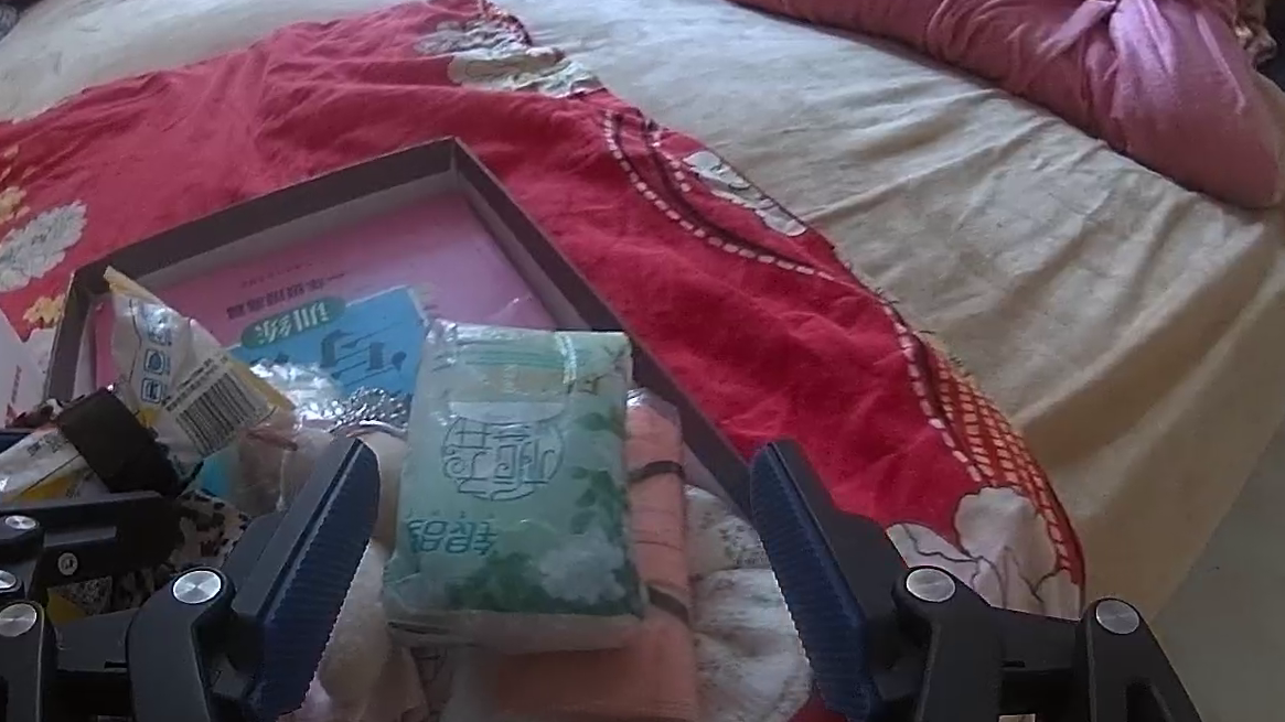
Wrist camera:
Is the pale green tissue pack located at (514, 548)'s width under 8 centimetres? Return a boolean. true
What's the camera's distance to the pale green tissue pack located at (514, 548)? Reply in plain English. The camera is 11.9 centimetres from the pale green tissue pack located at (514, 548).
